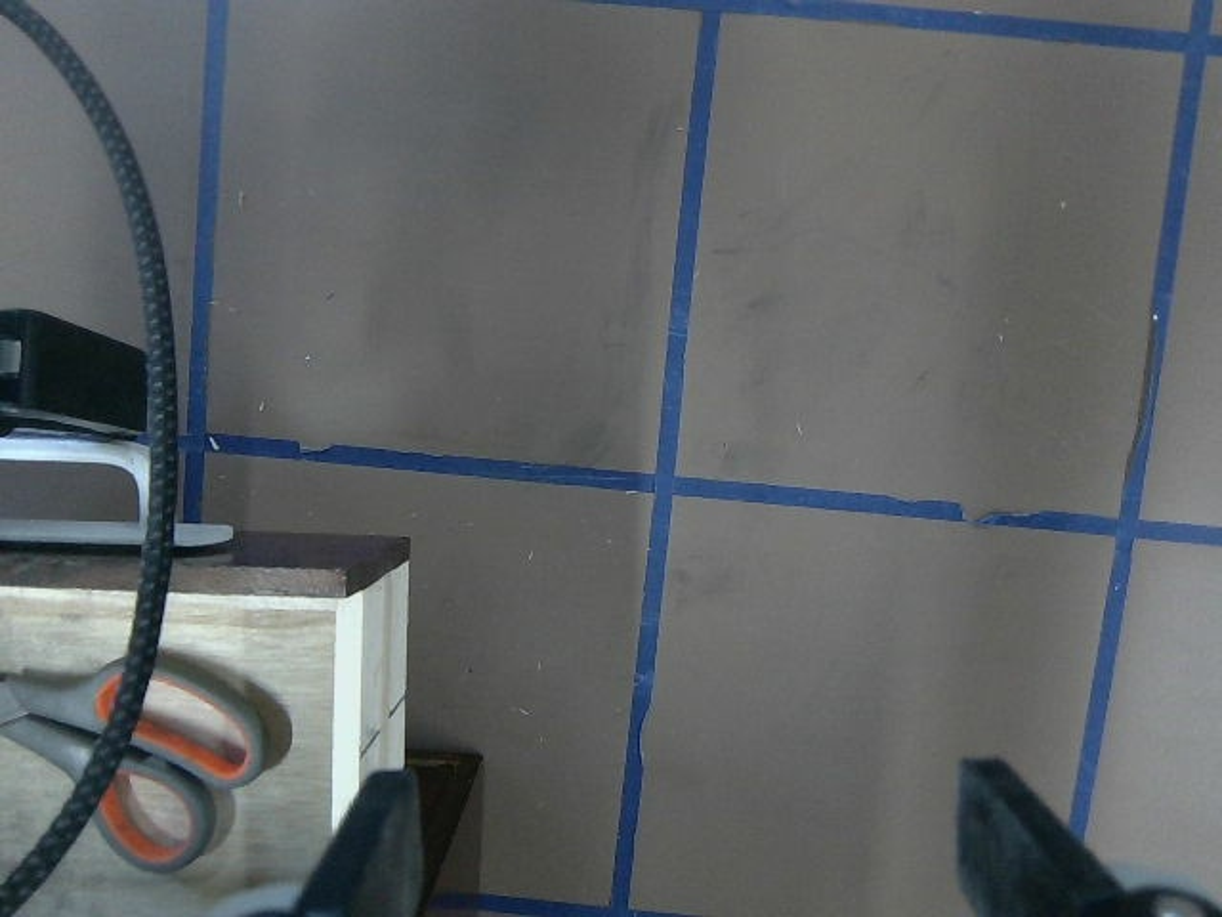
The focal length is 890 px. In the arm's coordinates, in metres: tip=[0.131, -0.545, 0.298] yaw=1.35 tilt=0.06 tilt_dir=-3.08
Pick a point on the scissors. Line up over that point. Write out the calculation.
Scissors: pixel (201, 740)
Where the gripper would land: (653, 545)
Offset right in the picture ≈ -0.165 m
Offset up in the picture ≈ -0.044 m
Picture right, in the arm's axes = (cos(yaw), sin(yaw)) = (cos(1.35), sin(1.35)) = (0.219, 0.976)
Picture up, in the arm's axes = (-sin(yaw), cos(yaw)) = (-0.976, 0.219)
Move = offset right * picture right + offset up * picture up = -0.165 * (0.219, 0.976) + (-0.044) * (-0.976, 0.219) = (0.007, -0.171) m
Target = tip + move = (0.131, -0.545) + (0.007, -0.171) = (0.138, -0.716) m
Length of the move = sqrt(0.007^2 + (-0.171)^2) = 0.171 m
Lined up already (within 0.02 m)? 0.171 >= 0.02, so no
